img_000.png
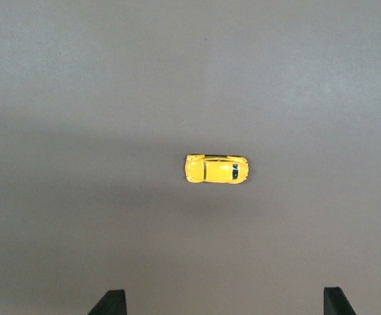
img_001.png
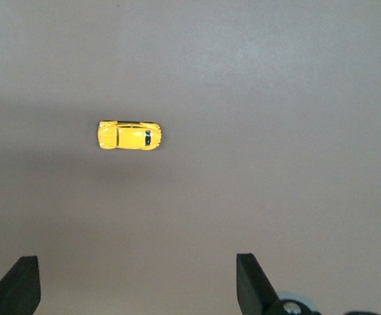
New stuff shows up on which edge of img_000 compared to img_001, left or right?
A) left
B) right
A

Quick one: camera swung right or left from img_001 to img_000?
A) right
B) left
B

